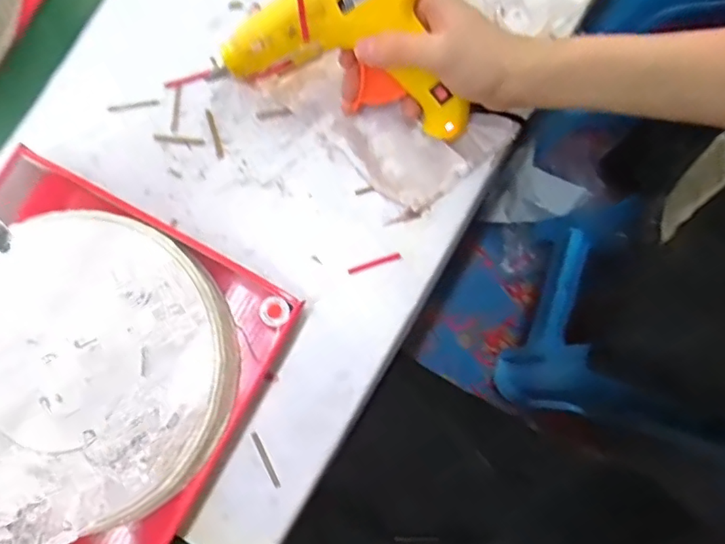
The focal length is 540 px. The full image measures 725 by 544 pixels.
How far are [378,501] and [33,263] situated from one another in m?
0.322

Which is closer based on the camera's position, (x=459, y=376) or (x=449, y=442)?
(x=449, y=442)

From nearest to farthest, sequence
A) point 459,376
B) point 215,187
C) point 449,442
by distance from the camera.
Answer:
point 215,187, point 449,442, point 459,376

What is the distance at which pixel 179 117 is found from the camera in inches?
16.08

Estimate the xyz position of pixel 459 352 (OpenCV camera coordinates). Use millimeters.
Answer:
(189, 161, 1113)

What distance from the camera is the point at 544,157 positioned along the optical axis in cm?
120.7

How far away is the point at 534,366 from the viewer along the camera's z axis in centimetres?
103.2

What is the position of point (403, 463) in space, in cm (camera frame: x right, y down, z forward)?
(3.1, 15.8, 45.2)

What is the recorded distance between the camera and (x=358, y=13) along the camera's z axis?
351mm

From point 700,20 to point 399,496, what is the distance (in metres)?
0.729

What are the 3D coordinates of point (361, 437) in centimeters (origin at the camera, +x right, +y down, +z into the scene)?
(-0.2, 14.0, 45.9)

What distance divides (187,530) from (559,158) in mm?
1074

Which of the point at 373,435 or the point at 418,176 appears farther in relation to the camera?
the point at 373,435

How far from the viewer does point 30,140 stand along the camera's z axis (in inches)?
15.05

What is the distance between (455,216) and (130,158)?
0.255 meters

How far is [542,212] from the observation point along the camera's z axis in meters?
1.087

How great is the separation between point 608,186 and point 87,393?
43.66 inches

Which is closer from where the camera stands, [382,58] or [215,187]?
[382,58]

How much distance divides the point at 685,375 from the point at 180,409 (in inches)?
14.58

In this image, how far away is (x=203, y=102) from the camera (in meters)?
0.410

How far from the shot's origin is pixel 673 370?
17.83 inches

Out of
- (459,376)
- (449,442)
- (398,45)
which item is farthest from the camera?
(459,376)

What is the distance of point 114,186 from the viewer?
0.394 meters
